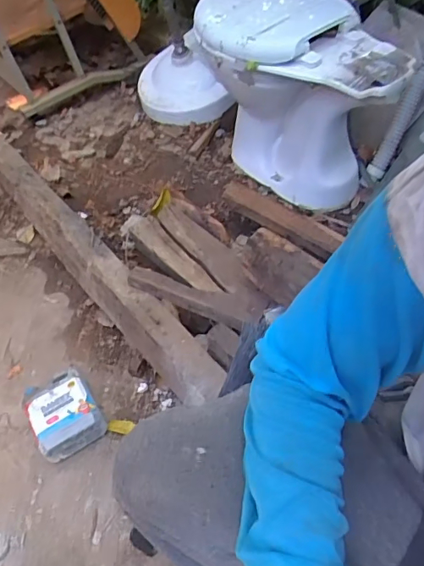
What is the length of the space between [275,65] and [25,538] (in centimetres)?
106.6

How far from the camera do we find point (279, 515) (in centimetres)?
36.0

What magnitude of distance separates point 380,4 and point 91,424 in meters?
1.22

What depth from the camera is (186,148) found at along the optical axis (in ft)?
5.03

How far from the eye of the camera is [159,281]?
3.339 ft

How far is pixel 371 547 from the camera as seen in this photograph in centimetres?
39.9

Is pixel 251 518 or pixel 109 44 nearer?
pixel 251 518

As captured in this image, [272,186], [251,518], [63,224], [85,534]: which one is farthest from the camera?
[272,186]

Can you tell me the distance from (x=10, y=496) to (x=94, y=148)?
1.13 meters

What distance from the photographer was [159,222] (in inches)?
48.67

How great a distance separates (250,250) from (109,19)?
119.6 centimetres

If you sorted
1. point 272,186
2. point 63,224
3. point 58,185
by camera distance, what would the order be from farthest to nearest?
1. point 58,185
2. point 272,186
3. point 63,224

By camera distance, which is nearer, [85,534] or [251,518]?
[251,518]

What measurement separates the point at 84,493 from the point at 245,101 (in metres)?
0.97

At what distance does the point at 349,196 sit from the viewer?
50.44 inches

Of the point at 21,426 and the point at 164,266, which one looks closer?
the point at 21,426

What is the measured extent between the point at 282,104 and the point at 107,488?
0.95 metres

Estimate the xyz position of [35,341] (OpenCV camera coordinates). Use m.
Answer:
(-0.414, 0.140, 1.144)

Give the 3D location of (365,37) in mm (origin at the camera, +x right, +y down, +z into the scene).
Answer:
(328, -521, 1039)

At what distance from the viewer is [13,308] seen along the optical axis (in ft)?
4.06

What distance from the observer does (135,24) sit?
1.77 metres

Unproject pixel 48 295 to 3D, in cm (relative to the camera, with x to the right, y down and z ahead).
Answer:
(-41.5, 3.5, 124.3)

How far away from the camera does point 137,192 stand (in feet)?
4.83
